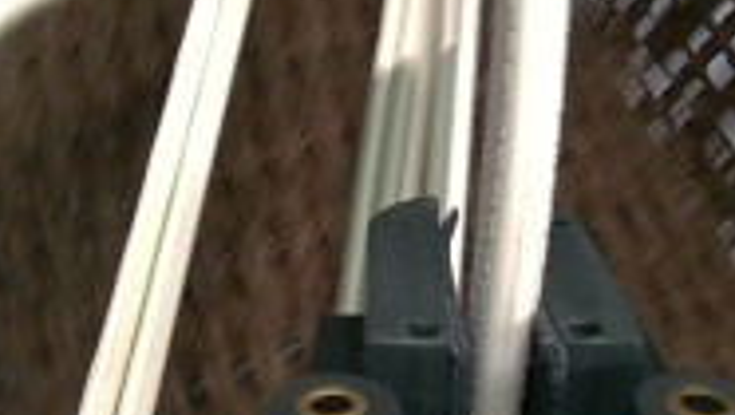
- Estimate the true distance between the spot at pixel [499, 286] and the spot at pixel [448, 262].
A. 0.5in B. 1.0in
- A.
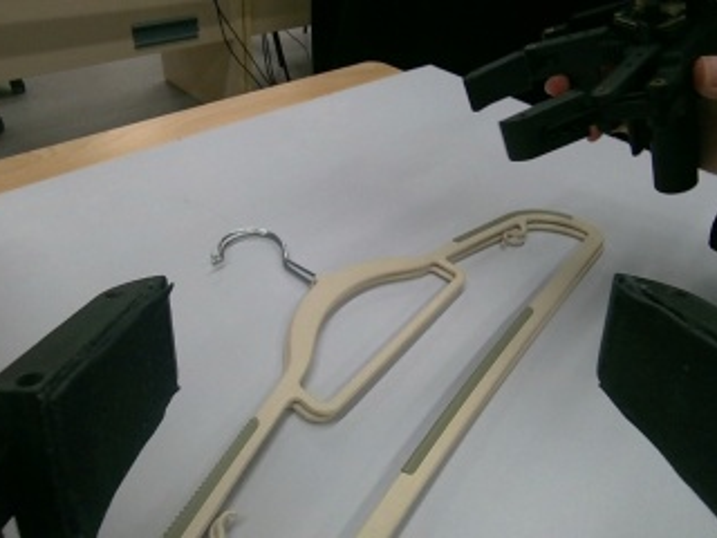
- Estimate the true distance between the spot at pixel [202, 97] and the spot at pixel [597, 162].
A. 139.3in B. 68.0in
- B.
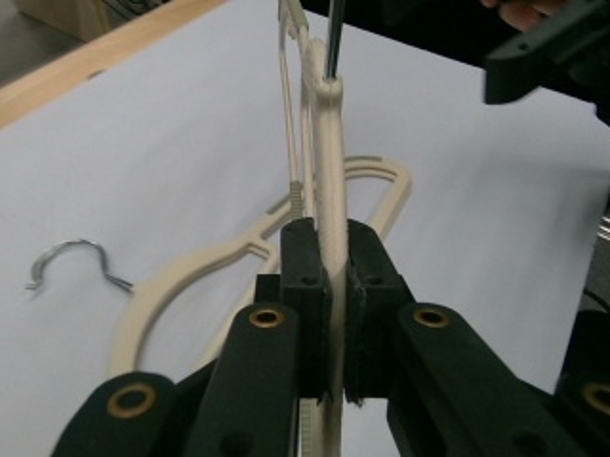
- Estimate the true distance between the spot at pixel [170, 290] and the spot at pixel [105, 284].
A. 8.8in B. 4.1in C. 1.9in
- C.
